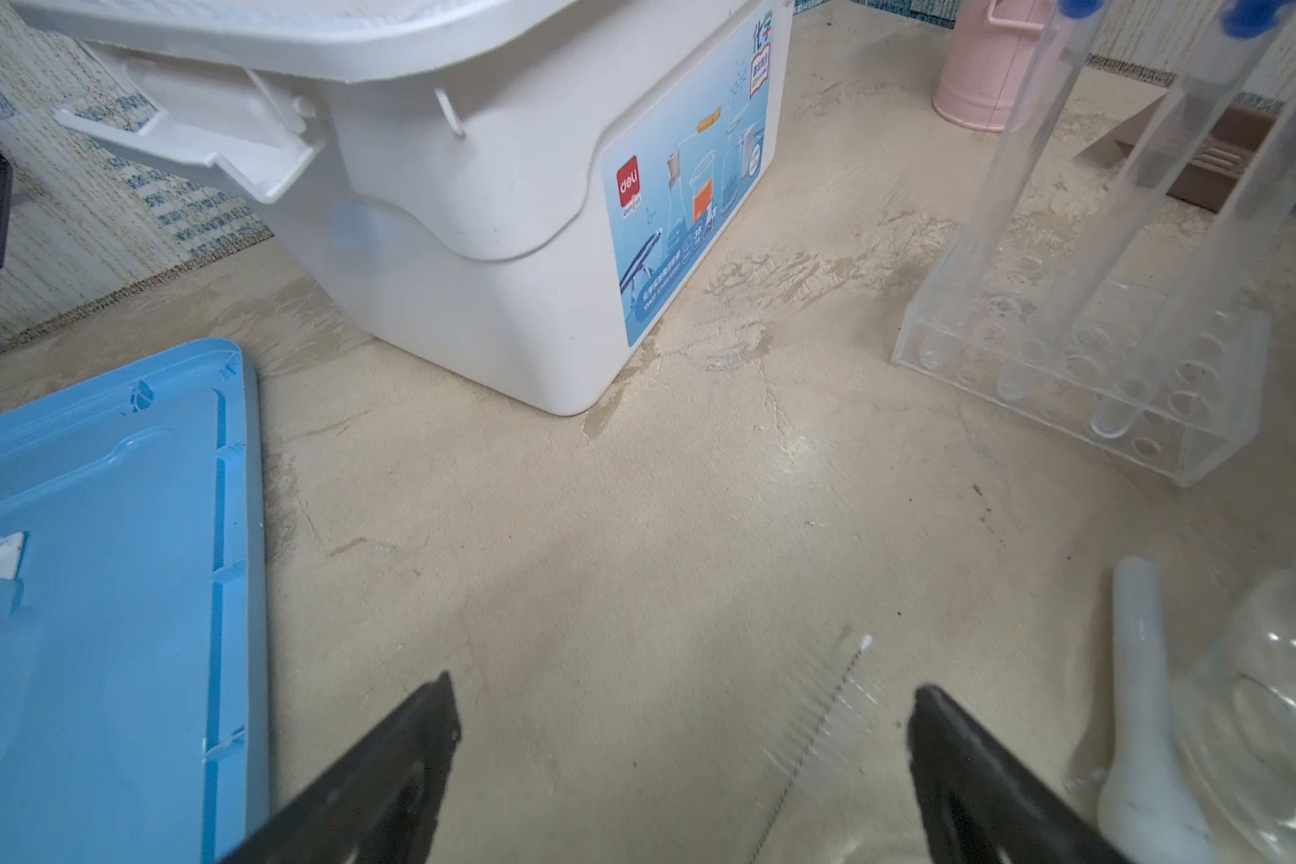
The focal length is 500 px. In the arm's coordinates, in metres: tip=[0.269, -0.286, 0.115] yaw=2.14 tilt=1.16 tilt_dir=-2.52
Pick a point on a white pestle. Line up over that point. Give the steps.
White pestle: at (1150, 816)
Going straight down, the gripper lands at: (705, 785)
Offset right in the image ≈ 0.124 m
Offset up in the image ≈ -0.012 m
Image right, in the arm's axes = (cos(yaw), sin(yaw)) = (cos(2.14), sin(2.14)) = (-0.539, 0.842)
Image up, in the arm's axes = (-sin(yaw), cos(yaw)) = (-0.842, -0.539)
Move = offset right × image right + offset up × image up = 0.124 × (-0.539, 0.842) + (-0.012) × (-0.842, -0.539) = (-0.057, 0.111) m
Target = tip + move = (0.269, -0.286) + (-0.057, 0.111) = (0.212, -0.175) m
Distance to move = √((-0.057)² + 0.111²) = 0.125 m
Lined up to begin with (within 0.02 m)? 0.125 ≥ 0.02, so no
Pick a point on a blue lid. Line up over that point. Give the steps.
Blue lid: at (133, 687)
Going straight down, the gripper lands at: (705, 785)
Offset right in the image ≈ -0.232 m
Offset up in the image ≈ 0.033 m
Image right, in the arm's axes = (cos(yaw), sin(yaw)) = (cos(2.14), sin(2.14)) = (-0.539, 0.842)
Image up, in the arm's axes = (-sin(yaw), cos(yaw)) = (-0.842, -0.539)
Move = offset right × image right + offset up × image up = -0.232 × (-0.539, 0.842) + 0.033 × (-0.842, -0.539) = (0.097, -0.213) m
Target = tip + move = (0.269, -0.286) + (0.097, -0.213) = (0.366, -0.499) m
Distance to move = √(0.097² + (-0.213)²) = 0.234 m
Lined up to begin with (within 0.02 m)? 0.234 ≥ 0.02, so no
